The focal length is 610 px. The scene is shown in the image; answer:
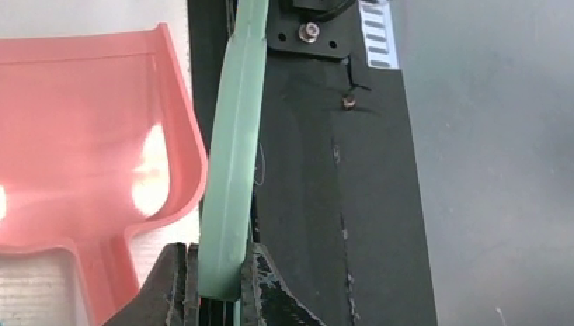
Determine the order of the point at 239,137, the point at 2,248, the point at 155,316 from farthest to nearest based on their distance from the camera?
the point at 2,248, the point at 239,137, the point at 155,316

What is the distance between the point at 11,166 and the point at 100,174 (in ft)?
0.154

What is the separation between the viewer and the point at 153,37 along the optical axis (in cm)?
36.7

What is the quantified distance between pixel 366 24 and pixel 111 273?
0.270m

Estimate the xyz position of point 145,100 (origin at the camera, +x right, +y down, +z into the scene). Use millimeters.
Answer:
(-84, -37, 356)

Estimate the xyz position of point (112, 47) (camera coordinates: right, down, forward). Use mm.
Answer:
(-103, -68, 356)

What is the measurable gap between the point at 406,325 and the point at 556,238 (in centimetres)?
16.7

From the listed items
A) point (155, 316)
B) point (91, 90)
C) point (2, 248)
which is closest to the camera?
point (155, 316)

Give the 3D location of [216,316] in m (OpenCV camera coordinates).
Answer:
(-0.013, 0.028, 0.110)

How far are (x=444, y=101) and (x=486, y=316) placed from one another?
16.0cm

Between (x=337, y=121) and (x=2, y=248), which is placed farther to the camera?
(x=337, y=121)

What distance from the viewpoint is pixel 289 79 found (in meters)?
0.414

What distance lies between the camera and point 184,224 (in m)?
0.348

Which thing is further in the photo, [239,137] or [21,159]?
[21,159]

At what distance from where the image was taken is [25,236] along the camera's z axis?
11.93 inches

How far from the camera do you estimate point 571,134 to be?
53.6 cm

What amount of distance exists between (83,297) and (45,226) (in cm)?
4.2

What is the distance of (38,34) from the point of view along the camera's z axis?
33.8 cm

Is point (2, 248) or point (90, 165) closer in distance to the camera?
point (2, 248)

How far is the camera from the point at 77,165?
1.074 feet

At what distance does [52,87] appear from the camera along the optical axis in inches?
13.07

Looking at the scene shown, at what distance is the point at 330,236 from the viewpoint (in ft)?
1.294

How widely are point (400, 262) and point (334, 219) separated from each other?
5.6 centimetres
